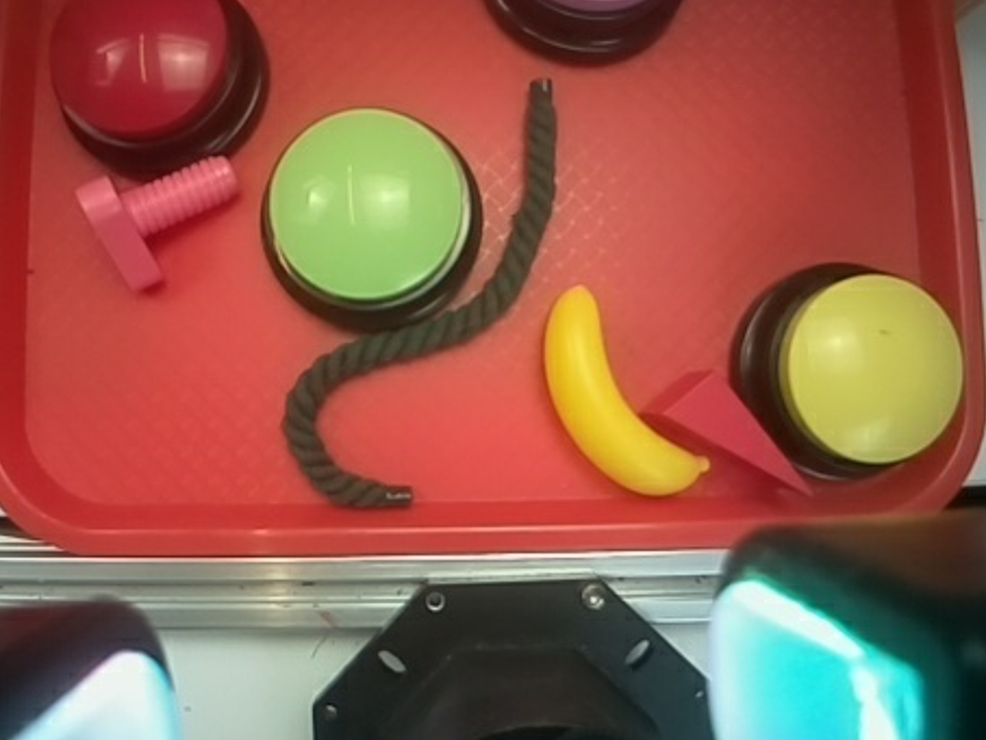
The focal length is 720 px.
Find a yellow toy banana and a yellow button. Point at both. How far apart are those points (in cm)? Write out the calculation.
Yellow toy banana: pixel (628, 452), depth ≈ 26.7 cm
Yellow button: pixel (869, 354), depth ≈ 25.1 cm
Difference across the image ≈ 9.1 cm
Depth difference = 26.7 - 25.1 = 1.6 cm
Straight-line distance = √(difference across the image² + depth difference²) = √(9.1² + 1.6²) = 9.2 cm
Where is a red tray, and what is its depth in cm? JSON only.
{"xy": [782, 137], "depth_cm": 29.3}
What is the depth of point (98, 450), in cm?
28.7
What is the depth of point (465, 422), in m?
0.29
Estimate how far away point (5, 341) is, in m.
0.28
